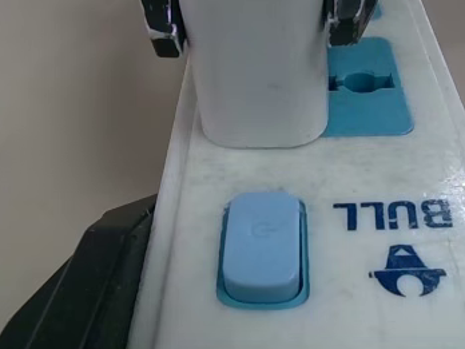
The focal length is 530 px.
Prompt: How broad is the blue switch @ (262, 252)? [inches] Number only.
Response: 0.5

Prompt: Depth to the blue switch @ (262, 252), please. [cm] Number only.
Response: 7.5

